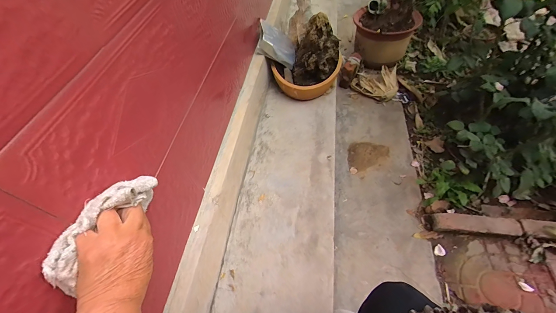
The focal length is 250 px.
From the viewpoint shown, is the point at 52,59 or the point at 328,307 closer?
the point at 52,59

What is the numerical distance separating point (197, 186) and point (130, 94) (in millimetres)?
278

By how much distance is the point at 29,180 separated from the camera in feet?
0.816

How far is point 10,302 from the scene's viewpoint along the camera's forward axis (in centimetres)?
24.0

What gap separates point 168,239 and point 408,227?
0.732 metres

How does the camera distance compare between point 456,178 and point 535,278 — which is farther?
point 456,178

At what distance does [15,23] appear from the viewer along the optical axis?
226 millimetres

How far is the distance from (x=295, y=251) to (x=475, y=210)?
0.610m

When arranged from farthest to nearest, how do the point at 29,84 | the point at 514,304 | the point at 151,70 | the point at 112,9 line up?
the point at 514,304 > the point at 151,70 > the point at 112,9 > the point at 29,84

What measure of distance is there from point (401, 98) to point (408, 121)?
0.130 metres

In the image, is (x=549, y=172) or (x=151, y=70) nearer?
(x=151, y=70)

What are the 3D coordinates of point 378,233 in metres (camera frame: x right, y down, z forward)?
(0.330, 0.253, 0.823)

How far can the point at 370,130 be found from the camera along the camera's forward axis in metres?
1.083

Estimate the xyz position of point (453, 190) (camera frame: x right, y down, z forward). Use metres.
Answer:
(0.597, 0.115, 0.855)

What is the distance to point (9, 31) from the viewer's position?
22.2cm

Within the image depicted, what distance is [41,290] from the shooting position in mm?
265

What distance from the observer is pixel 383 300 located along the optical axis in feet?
1.202

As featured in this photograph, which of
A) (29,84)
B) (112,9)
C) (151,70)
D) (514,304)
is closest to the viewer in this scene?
(29,84)

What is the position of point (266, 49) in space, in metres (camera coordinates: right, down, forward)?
(-0.044, -0.423, 0.991)

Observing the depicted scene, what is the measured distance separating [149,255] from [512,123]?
1.157 metres

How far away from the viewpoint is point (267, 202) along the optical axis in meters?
0.768

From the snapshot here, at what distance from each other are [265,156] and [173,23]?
51.4cm

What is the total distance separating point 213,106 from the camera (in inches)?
25.94
